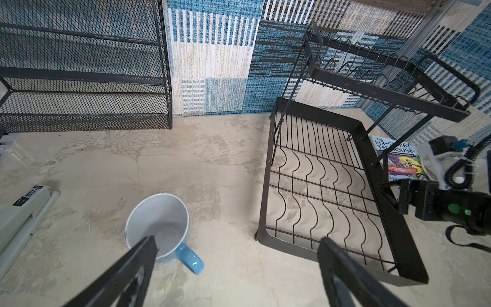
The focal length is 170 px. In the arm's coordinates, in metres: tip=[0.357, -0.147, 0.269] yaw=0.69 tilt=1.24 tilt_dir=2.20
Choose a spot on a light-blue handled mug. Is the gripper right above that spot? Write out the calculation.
Light-blue handled mug: pixel (159, 216)
Where the gripper would land: (210, 297)
Gap right in the picture ≈ -0.097 m
Gap up in the picture ≈ 0.091 m
Picture right, in the arm's axes = (cos(yaw), sin(yaw)) = (cos(0.69), sin(0.69)) = (0.771, 0.637)
Picture up, in the arm's axes = (-sin(yaw), cos(yaw)) = (-0.637, 0.771)
Move = gap right × picture right + gap up × picture up = -0.097 × (0.771, 0.637) + 0.091 × (-0.637, 0.771) = (-0.133, 0.008) m
Goal = tip + move = (0.357, -0.147) + (-0.133, 0.008) = (0.224, -0.139) m
Length of the move = √((-0.133)² + 0.008²) = 0.133 m
Lined up (within 0.02 m)? 0.133 ≥ 0.02, so no
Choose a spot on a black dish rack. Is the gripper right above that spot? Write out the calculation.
Black dish rack: pixel (324, 175)
Where the gripper would land: (210, 297)
Gap right in the picture ≈ 0.275 m
Gap up in the picture ≈ 0.239 m
Picture right, in the arm's axes = (cos(yaw), sin(yaw)) = (cos(0.69), sin(0.69)) = (0.771, 0.637)
Picture up, in the arm's axes = (-sin(yaw), cos(yaw)) = (-0.637, 0.771)
Move = gap right × picture right + gap up × picture up = 0.275 × (0.771, 0.637) + 0.239 × (-0.637, 0.771) = (0.060, 0.359) m
Goal = tip + move = (0.357, -0.147) + (0.060, 0.359) = (0.417, 0.212) m
Length of the move = √(0.060² + 0.359²) = 0.364 m
Lined up (within 0.02 m)? 0.364 ≥ 0.02, so no
